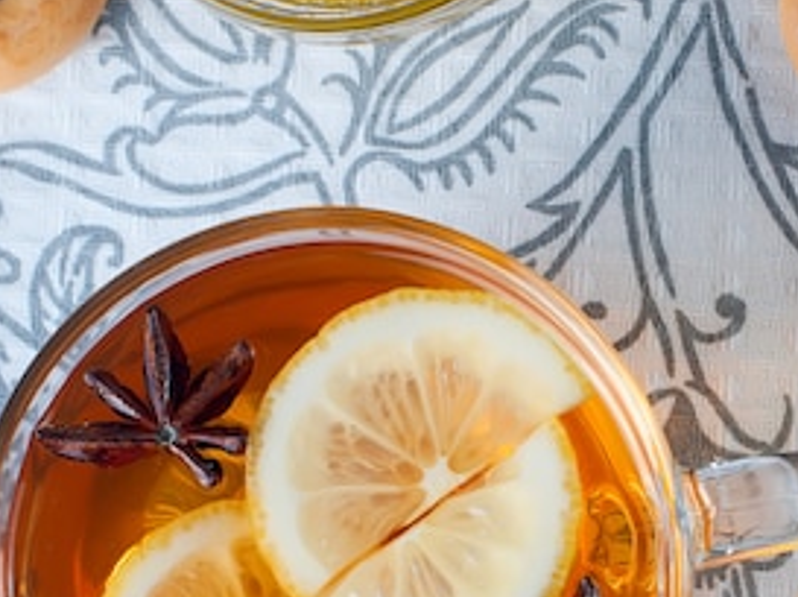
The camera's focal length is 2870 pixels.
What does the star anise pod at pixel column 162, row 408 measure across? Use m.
Approximately 0.029 meters.
